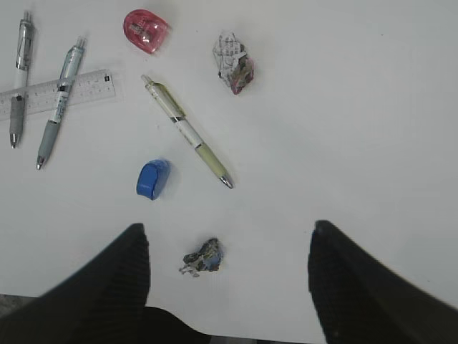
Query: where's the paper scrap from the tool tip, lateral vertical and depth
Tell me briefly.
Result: The move is 21 millimeters left, 157 millimeters down and 173 millimeters forward.
